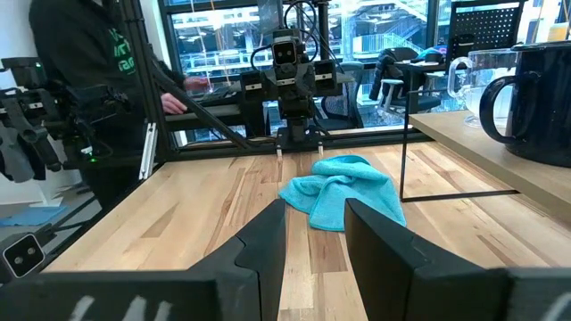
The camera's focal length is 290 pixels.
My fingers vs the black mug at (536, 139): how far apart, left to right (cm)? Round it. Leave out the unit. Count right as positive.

+18

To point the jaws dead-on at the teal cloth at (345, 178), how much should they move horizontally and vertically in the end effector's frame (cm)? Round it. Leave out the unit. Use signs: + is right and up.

+9, -16

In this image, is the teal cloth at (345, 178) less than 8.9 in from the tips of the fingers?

no

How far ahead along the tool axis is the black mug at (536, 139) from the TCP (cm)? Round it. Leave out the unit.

12

